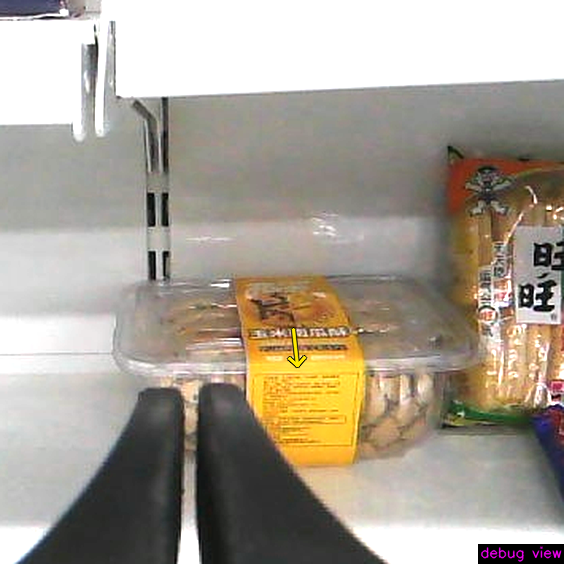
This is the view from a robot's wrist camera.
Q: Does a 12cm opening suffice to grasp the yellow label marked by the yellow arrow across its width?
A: Yes.
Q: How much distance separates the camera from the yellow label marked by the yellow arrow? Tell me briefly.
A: Roughly 49.5cm from the viewpoint.
